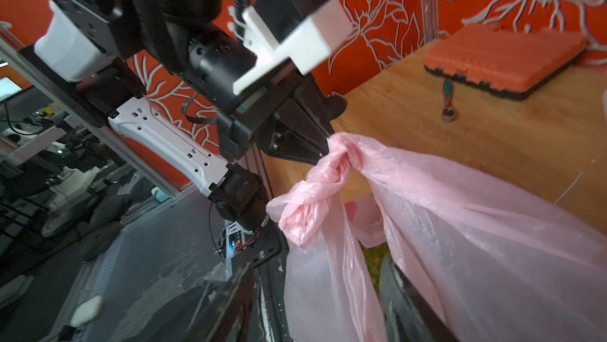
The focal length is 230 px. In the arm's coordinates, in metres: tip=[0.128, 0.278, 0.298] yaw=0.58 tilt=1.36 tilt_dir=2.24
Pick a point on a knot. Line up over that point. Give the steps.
Knot: at (338, 162)
Spot straight below the gripper: below the picture
Offset right in the picture ≈ 0.009 m
Offset up in the picture ≈ 0.073 m
Picture right, in the arm's axes = (cos(yaw), sin(yaw)) = (cos(0.58), sin(0.58)) = (0.836, 0.548)
Picture up, in the arm's axes = (-sin(yaw), cos(yaw)) = (-0.548, 0.836)
Move = offset right × picture right + offset up × picture up = 0.009 × (0.836, 0.548) + 0.073 × (-0.548, 0.836) = (-0.032, 0.066) m
Target = tip + move = (0.128, 0.278) + (-0.032, 0.066) = (0.096, 0.344) m
Distance to move = √((-0.032)² + 0.066²) = 0.073 m
Lined up before moving (within 0.02 m)? 0.073 ≥ 0.02, so no
